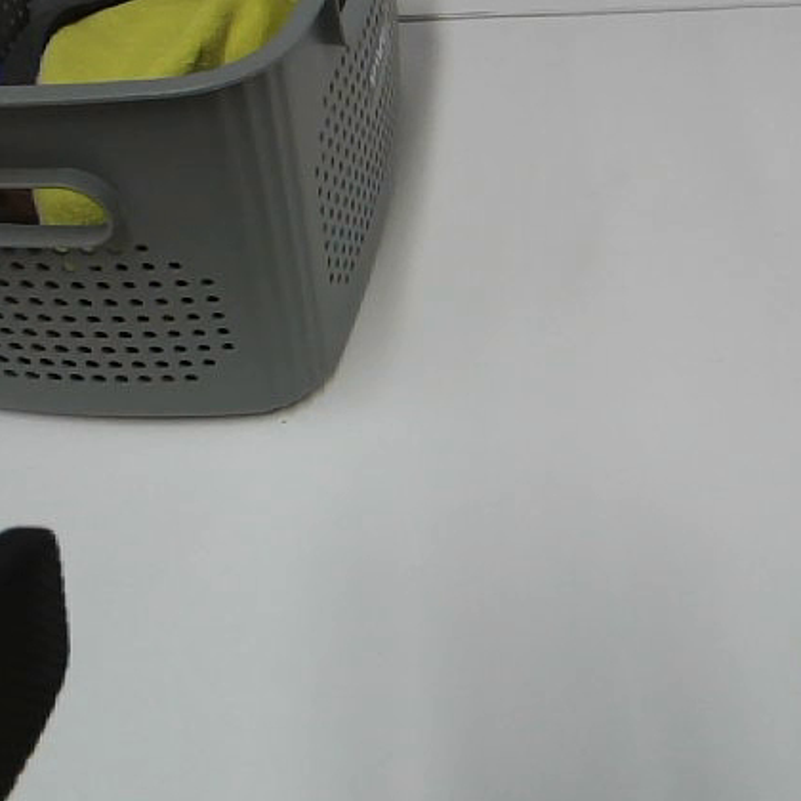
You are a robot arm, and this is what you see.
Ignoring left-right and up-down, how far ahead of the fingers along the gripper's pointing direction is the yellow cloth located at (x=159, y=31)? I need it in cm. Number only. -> 37.1
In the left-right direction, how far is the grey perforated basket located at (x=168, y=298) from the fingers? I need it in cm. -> left 10.8
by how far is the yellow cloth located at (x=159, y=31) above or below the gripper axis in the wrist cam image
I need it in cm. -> up 5.5
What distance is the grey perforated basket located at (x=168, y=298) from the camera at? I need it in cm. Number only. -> 37.5
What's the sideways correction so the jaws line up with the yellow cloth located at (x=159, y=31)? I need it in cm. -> left 13.2
